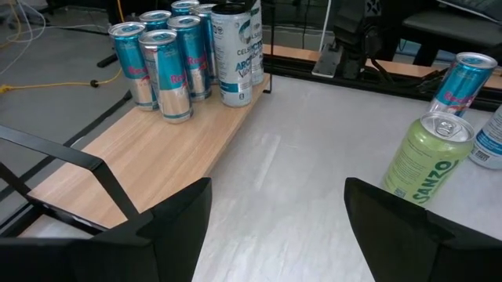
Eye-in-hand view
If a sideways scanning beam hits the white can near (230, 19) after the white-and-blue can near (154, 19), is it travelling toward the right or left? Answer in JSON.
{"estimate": "right"}
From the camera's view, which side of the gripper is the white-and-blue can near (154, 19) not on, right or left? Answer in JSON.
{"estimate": "right"}
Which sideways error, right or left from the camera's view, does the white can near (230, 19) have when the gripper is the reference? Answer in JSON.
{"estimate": "left"}
